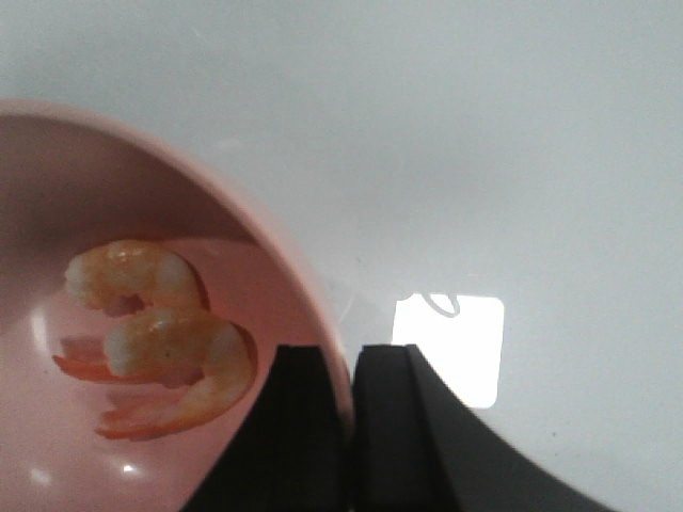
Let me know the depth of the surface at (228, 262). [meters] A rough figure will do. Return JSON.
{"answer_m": 0.16}
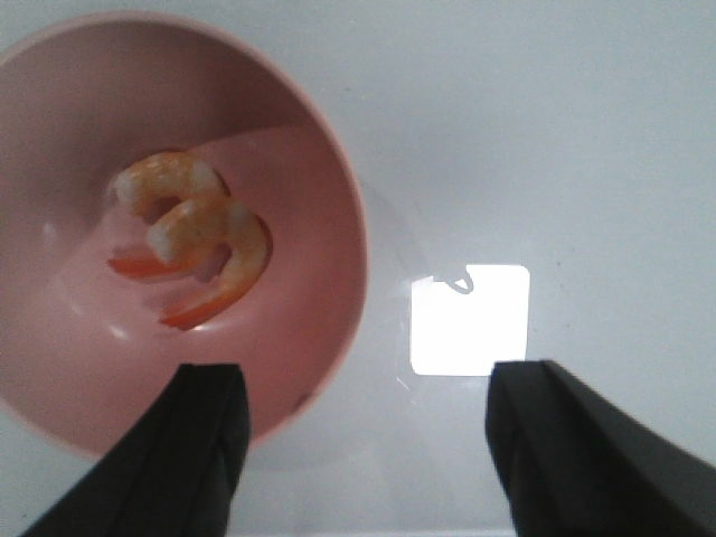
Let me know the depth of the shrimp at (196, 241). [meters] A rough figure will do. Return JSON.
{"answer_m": 0.20}
